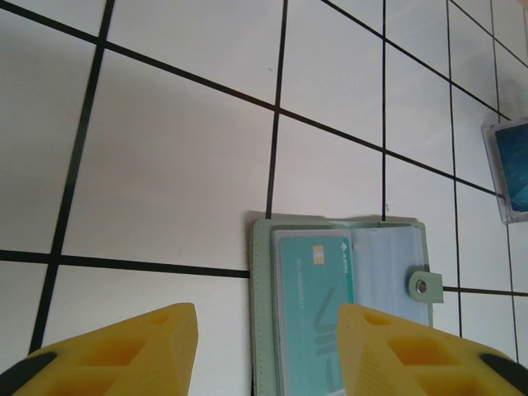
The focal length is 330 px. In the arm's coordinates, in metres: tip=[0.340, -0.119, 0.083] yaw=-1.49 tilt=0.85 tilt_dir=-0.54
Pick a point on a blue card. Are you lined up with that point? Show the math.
Blue card: pixel (513, 169)
Where the gripper would land if lowered vertically: (181, 297)
Offset right in the picture: about 0.335 m
Offset up in the picture: about 0.110 m
Picture right, in the arm's axes = (cos(yaw), sin(yaw)) = (cos(-1.49), sin(-1.49)) = (0.081, -0.997)
Picture up, in the arm's axes = (-sin(yaw), cos(yaw)) = (0.997, 0.081)
Move = offset right * picture right + offset up * picture up = 0.335 * (0.081, -0.997) + 0.110 * (0.997, 0.081) = (0.137, -0.325) m
Goal = tip + move = (0.340, -0.119) + (0.137, -0.325) = (0.477, -0.444) m
Length of the move = sqrt(0.137^2 + (-0.325)^2) = 0.353 m
Lined up (within 0.02 m)? 0.353 >= 0.02, so no
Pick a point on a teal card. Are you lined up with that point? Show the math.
Teal card: pixel (307, 305)
Where the gripper would land if lowered vertically: (181, 297)
Offset right in the picture: about 0.072 m
Offset up in the picture: about -0.008 m
Picture right, in the arm's axes = (cos(yaw), sin(yaw)) = (cos(-1.49), sin(-1.49)) = (0.081, -0.997)
Picture up, in the arm's axes = (-sin(yaw), cos(yaw)) = (0.997, 0.081)
Move = offset right * picture right + offset up * picture up = 0.072 * (0.081, -0.997) + (-0.008) * (0.997, 0.081) = (-0.002, -0.072) m
Goal = tip + move = (0.340, -0.119) + (-0.002, -0.072) = (0.338, -0.191) m
Length of the move = sqrt((-0.002)^2 + (-0.072)^2) = 0.072 m
Lined up (within 0.02 m)? 0.072 >= 0.02, so no
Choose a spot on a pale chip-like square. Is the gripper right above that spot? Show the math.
Pale chip-like square: pixel (316, 250)
Where the gripper would land if lowered vertically: (181, 297)
Offset right in the picture: about 0.081 m
Offset up in the picture: about 0.024 m
Picture right, in the arm's axes = (cos(yaw), sin(yaw)) = (cos(-1.49), sin(-1.49)) = (0.081, -0.997)
Picture up, in the arm's axes = (-sin(yaw), cos(yaw)) = (0.997, 0.081)
Move = offset right * picture right + offset up * picture up = 0.081 * (0.081, -0.997) + 0.024 * (0.997, 0.081) = (0.030, -0.079) m
Goal = tip + move = (0.340, -0.119) + (0.030, -0.079) = (0.370, -0.198) m
Length of the move = sqrt(0.030^2 + (-0.079)^2) = 0.085 m
Lined up (within 0.02 m)? 0.085 >= 0.02, so no
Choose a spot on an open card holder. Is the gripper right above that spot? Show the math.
Open card holder: pixel (386, 260)
Where the gripper would land if lowered vertically: (181, 297)
Offset right in the picture: about 0.146 m
Offset up in the picture: about 0.018 m
Picture right, in the arm's axes = (cos(yaw), sin(yaw)) = (cos(-1.49), sin(-1.49)) = (0.081, -0.997)
Picture up, in the arm's axes = (-sin(yaw), cos(yaw)) = (0.997, 0.081)
Move = offset right * picture right + offset up * picture up = 0.146 * (0.081, -0.997) + 0.018 * (0.997, 0.081) = (0.030, -0.144) m
Goal = tip + move = (0.340, -0.119) + (0.030, -0.144) = (0.370, -0.263) m
Length of the move = sqrt(0.030^2 + (-0.144)^2) = 0.147 m
Lined up (within 0.02 m)? 0.147 >= 0.02, so no
